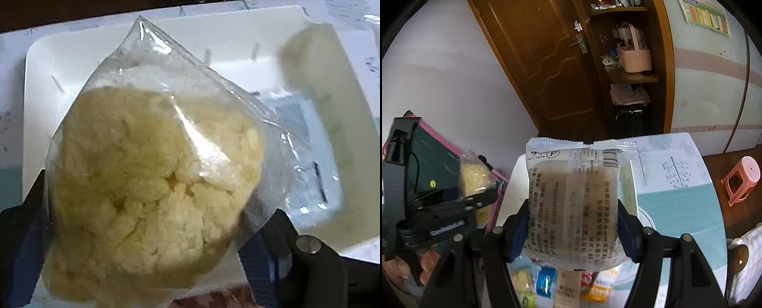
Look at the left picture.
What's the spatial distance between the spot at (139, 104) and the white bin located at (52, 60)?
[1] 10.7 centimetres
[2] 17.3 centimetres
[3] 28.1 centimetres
3
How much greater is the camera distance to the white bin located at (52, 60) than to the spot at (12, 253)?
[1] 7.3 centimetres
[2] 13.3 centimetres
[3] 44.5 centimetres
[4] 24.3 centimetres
4
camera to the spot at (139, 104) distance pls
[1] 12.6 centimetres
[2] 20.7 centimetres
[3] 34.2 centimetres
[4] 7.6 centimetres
4
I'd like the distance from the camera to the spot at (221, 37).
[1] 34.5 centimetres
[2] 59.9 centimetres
1
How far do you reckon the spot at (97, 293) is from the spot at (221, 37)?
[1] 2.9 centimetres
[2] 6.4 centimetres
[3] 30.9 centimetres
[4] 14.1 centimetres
3
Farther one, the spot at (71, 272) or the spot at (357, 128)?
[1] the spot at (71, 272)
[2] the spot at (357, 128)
2
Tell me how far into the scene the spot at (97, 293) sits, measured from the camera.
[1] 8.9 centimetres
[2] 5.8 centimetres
1
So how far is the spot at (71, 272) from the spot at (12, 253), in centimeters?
2.2 centimetres
